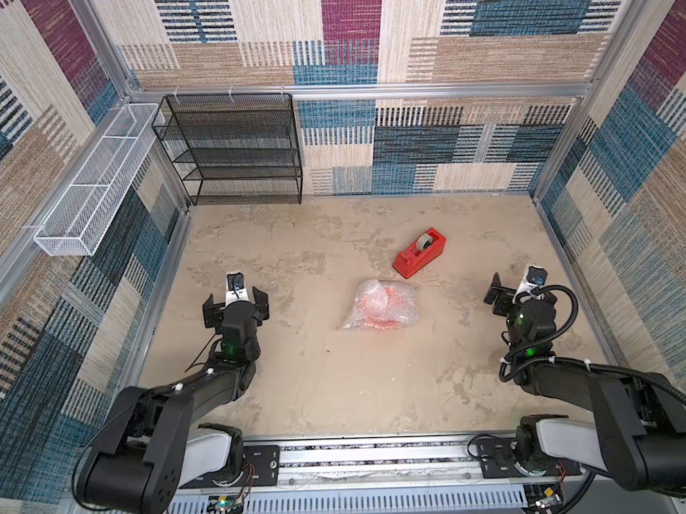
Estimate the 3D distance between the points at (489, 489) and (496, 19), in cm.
100.0
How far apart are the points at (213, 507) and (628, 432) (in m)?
0.726
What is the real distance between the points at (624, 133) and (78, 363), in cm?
132.8
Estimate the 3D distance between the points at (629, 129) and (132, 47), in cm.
117.7
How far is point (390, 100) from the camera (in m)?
1.012
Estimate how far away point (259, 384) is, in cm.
85.8
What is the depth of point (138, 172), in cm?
83.0
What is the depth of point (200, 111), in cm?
101.6
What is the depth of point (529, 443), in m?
0.671
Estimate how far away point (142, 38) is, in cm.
85.7
